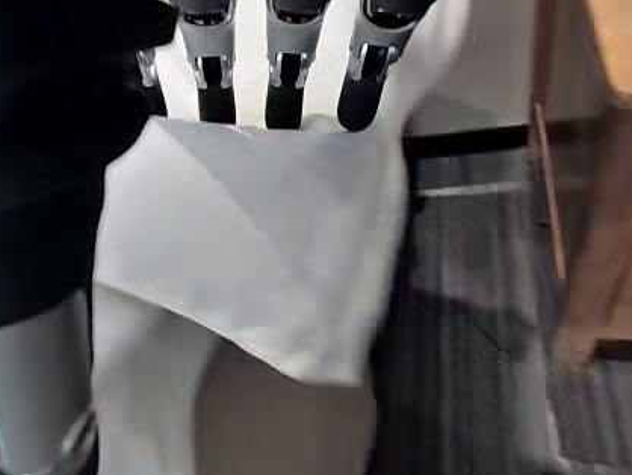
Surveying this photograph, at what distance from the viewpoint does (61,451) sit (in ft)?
0.32

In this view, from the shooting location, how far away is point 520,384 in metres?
0.73

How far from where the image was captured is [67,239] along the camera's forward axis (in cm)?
6.8

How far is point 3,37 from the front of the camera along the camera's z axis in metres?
0.04

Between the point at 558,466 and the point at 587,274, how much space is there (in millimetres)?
263

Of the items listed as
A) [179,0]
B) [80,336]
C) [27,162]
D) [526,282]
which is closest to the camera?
[27,162]

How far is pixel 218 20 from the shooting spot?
0.14 meters

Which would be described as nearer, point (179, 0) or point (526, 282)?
point (179, 0)

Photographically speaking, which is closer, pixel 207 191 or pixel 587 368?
pixel 207 191

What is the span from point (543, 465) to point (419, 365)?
0.20 metres

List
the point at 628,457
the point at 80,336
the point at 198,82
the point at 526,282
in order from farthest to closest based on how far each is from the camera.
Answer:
the point at 526,282, the point at 628,457, the point at 198,82, the point at 80,336

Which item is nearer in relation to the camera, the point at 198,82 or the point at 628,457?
the point at 198,82

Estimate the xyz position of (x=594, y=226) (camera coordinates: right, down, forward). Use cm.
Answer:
(27.3, -1.2, 51.2)

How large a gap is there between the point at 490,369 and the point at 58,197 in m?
0.77

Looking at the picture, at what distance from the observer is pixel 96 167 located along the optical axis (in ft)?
0.21

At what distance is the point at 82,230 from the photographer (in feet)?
0.23

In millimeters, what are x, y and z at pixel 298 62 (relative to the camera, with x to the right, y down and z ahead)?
(-6, -62, 169)

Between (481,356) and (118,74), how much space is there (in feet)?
2.57

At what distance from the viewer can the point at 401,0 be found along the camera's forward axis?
0.359 feet

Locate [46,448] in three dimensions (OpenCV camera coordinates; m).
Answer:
(-0.055, 0.043, 0.093)

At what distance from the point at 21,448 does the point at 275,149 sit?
0.467ft

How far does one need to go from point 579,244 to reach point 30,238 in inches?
23.63

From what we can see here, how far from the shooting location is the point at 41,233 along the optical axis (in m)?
0.06
